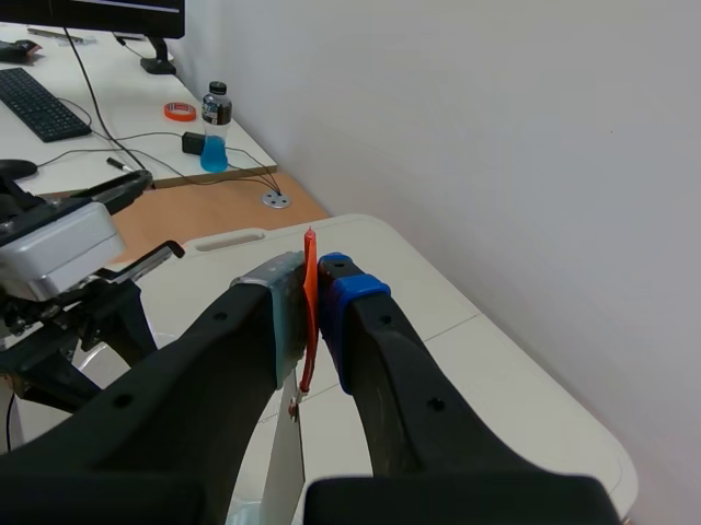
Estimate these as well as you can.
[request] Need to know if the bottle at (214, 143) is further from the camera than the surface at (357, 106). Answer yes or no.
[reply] Yes.
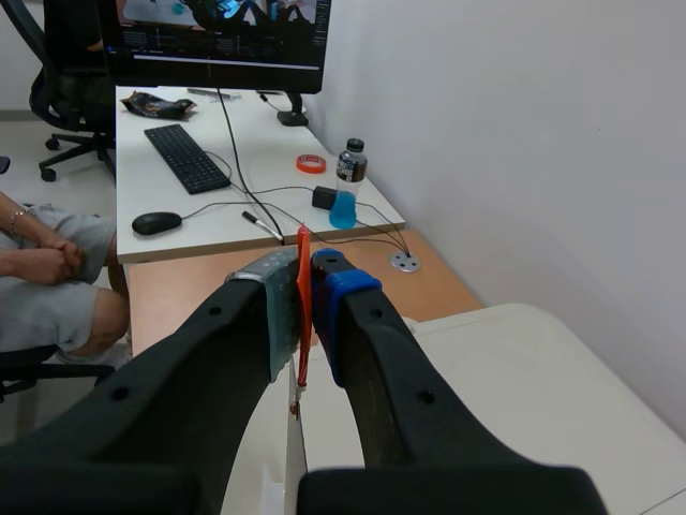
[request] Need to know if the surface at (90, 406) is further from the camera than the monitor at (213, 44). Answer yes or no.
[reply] No.
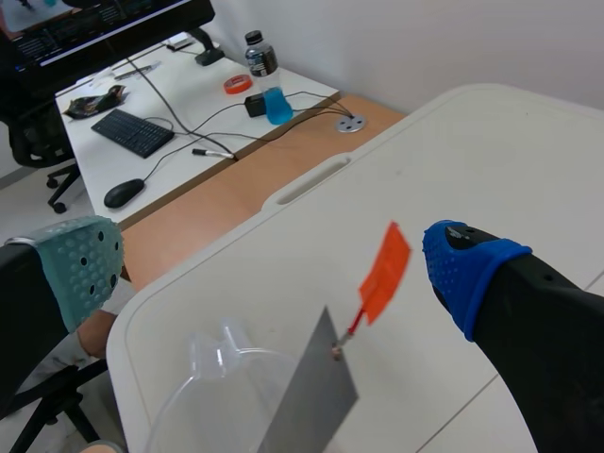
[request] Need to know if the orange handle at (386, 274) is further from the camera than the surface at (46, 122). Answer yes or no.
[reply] No.
